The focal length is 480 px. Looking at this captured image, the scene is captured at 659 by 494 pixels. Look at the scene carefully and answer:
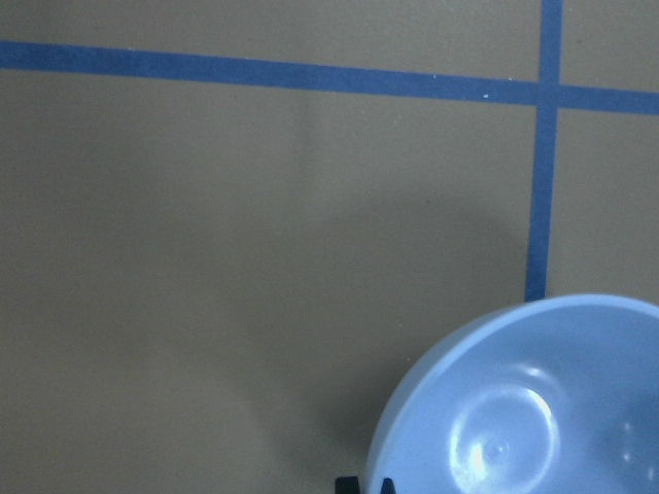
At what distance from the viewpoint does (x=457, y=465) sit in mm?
197

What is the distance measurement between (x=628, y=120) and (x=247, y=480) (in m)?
0.229

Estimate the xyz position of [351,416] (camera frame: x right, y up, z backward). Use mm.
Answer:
(10, -72, -206)

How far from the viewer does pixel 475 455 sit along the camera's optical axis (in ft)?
0.654

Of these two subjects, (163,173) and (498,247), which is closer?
(163,173)

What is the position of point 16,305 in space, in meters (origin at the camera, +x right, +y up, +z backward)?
(-0.119, -0.021, -0.182)

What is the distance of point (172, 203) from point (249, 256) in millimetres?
37

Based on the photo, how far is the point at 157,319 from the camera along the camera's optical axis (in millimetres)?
190

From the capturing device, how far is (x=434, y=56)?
0.198 meters

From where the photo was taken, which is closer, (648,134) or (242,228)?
(242,228)

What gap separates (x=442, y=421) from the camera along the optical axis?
0.196 meters

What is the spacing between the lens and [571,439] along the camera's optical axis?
202mm

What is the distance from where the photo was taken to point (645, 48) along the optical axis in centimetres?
21.2

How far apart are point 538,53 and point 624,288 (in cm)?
11.4

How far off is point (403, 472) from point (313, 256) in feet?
0.302

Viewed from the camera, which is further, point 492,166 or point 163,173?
point 492,166

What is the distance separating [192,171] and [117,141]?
29 mm

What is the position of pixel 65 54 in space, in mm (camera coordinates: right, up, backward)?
(-98, 73, -177)

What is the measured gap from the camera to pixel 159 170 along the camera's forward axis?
7.29 inches

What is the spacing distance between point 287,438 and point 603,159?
0.609ft

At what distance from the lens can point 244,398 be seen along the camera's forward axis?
0.198m
